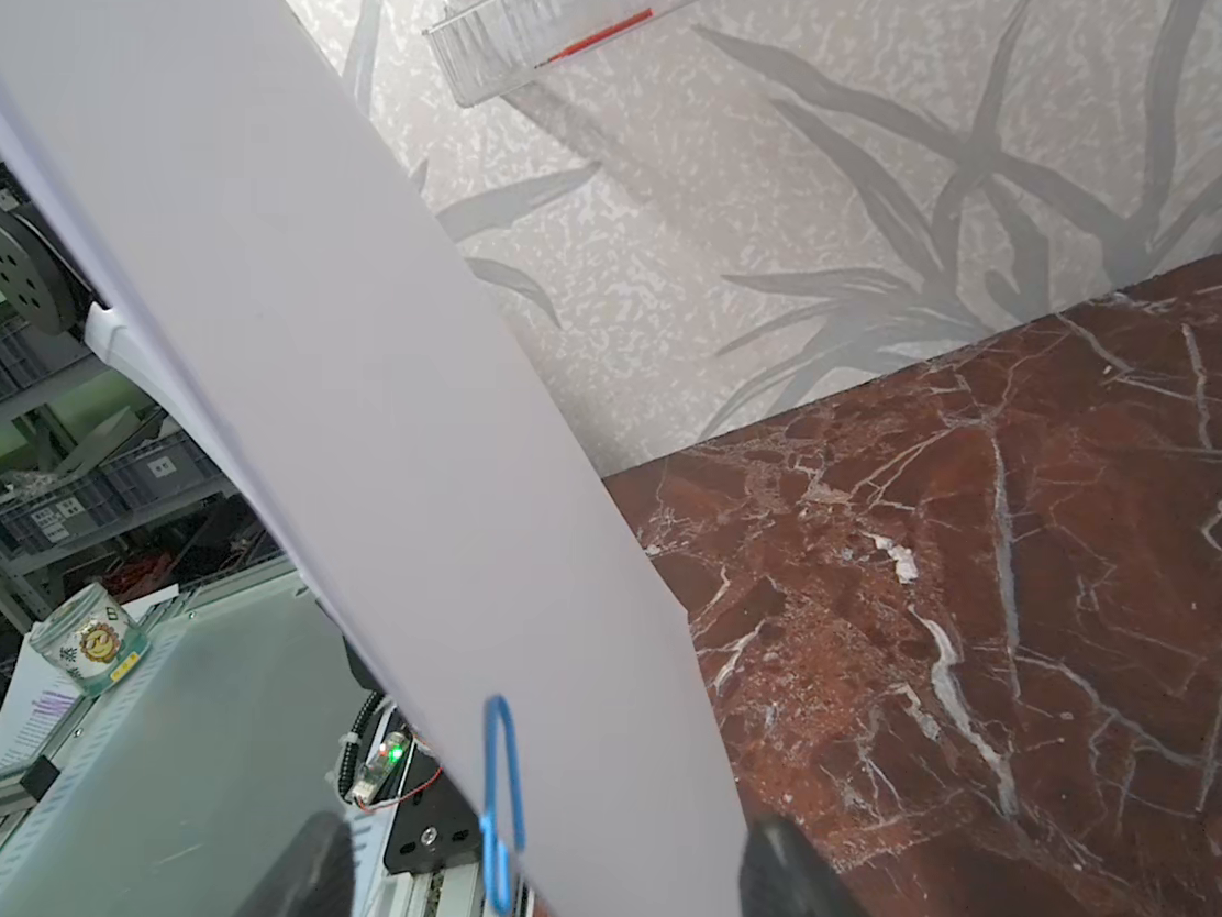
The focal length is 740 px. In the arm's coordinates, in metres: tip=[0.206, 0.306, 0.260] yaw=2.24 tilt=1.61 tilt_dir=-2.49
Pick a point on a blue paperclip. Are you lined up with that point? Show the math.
Blue paperclip: pixel (504, 729)
Where the gripper would land if lowered straight down: below the image
Error right in the image ≈ -0.009 m
Error up in the image ≈ 0.025 m
Image right, in the arm's axes = (cos(yaw), sin(yaw)) = (cos(2.24), sin(2.24)) = (-0.620, 0.784)
Image up, in the arm's axes = (-sin(yaw), cos(yaw)) = (-0.784, -0.620)
Move = error right × image right + error up × image up = -0.009 × (-0.620, 0.784) + 0.025 × (-0.784, -0.620) = (-0.014, -0.023) m
Goal = tip + move = (0.206, 0.306) + (-0.014, -0.023) = (0.192, 0.283) m
Length of the move = √((-0.014)² + (-0.023)²) = 0.027 m
Lined up (within 0.02 m)? 0.027 ≥ 0.02, so no
